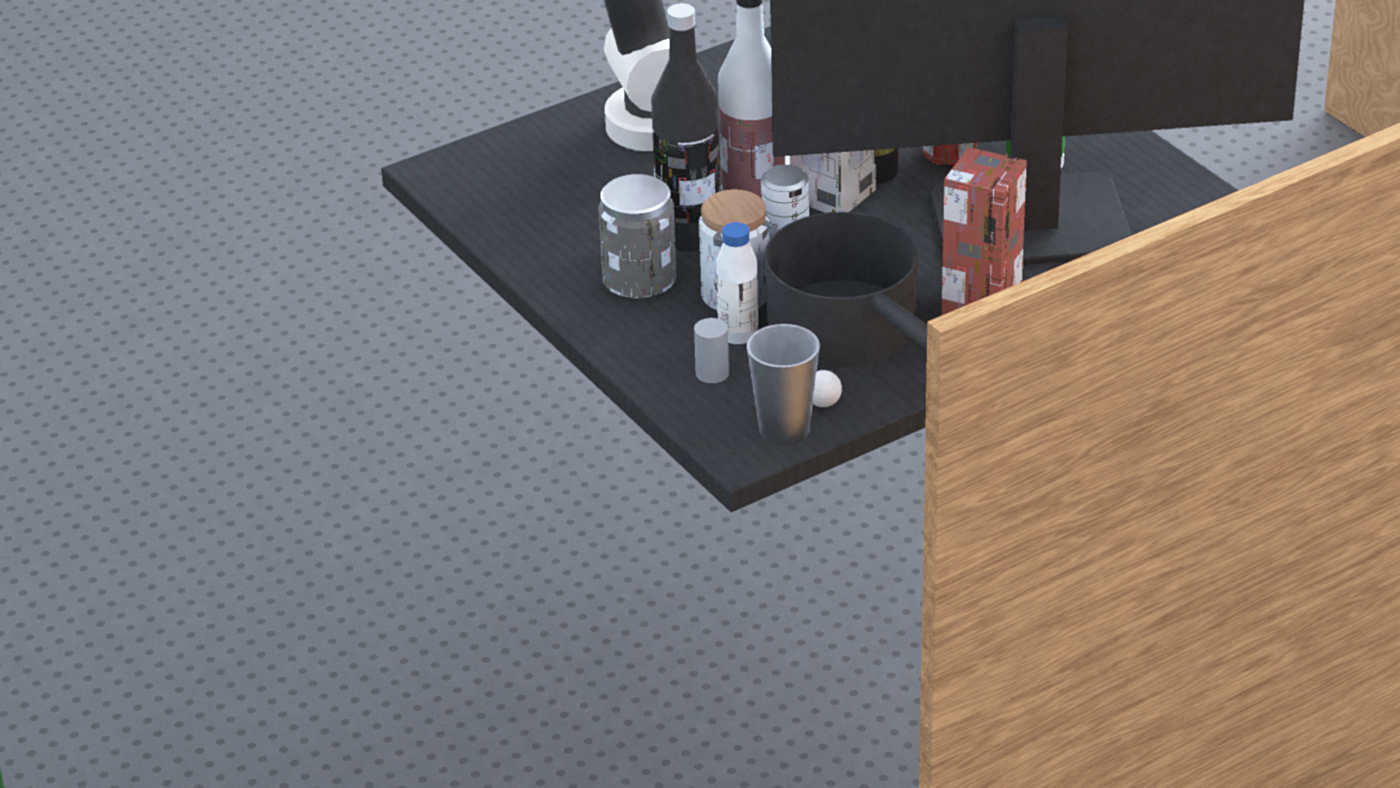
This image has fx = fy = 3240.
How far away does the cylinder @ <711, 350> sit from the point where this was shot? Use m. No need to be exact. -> 3.5m.
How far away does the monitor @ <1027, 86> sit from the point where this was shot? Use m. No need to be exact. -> 3.6m.
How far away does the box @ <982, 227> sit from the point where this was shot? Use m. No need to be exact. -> 3.5m.
